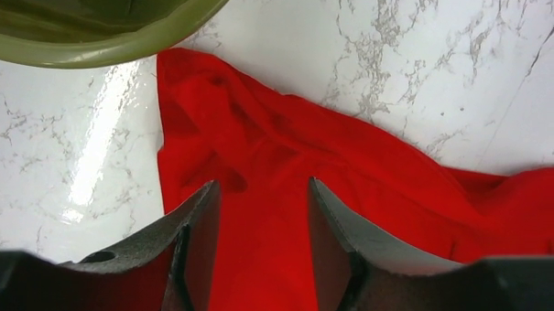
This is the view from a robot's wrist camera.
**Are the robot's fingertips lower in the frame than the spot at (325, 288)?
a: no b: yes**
a

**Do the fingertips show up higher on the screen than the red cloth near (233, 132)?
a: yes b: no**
b

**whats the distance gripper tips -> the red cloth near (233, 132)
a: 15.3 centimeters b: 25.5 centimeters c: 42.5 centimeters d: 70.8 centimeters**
a

